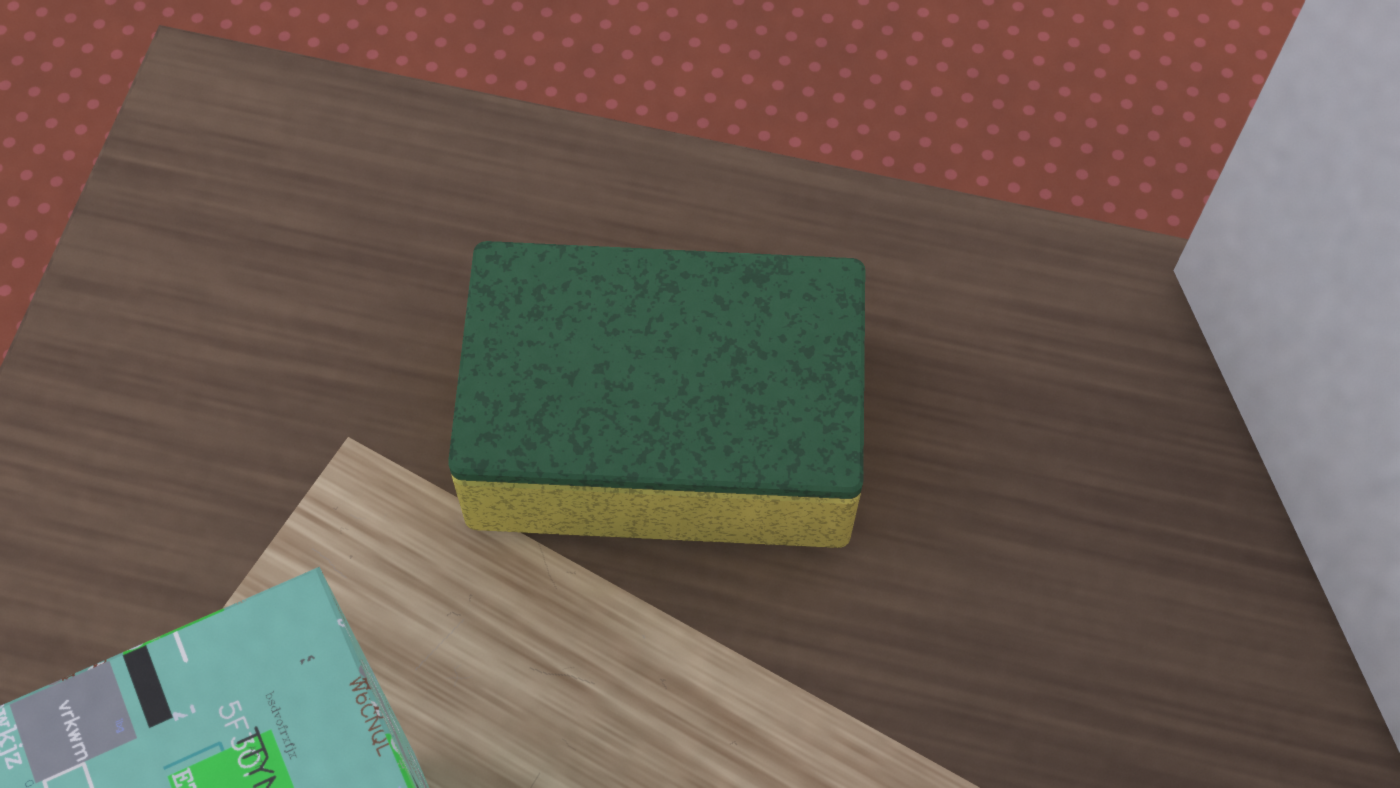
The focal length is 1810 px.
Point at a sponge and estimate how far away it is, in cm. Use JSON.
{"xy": [661, 394], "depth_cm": 43.9}
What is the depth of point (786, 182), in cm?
51.3
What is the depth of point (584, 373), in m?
0.441
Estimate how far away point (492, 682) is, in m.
0.447
